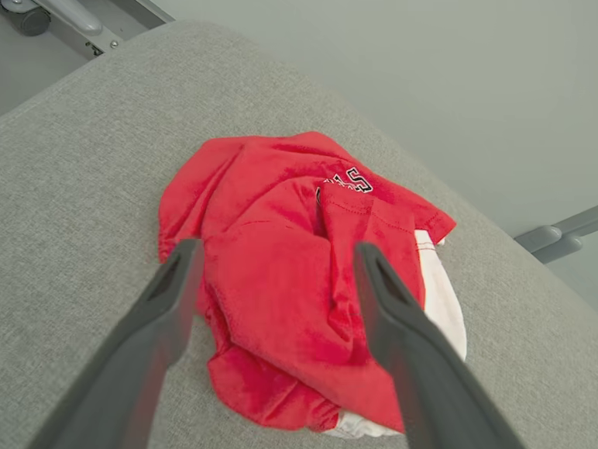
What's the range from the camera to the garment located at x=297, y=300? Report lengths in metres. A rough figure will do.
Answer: 0.20
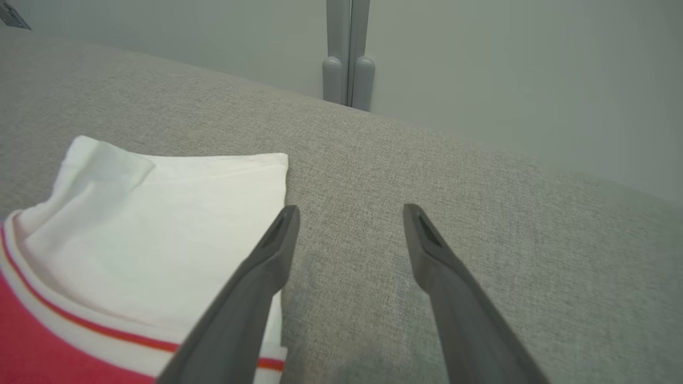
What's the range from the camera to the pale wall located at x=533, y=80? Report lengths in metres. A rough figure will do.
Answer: 0.40
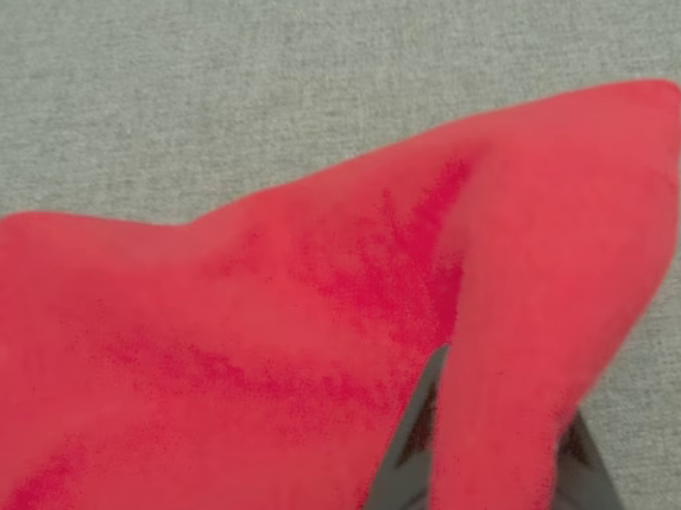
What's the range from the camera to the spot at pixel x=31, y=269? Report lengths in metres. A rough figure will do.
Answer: 0.17
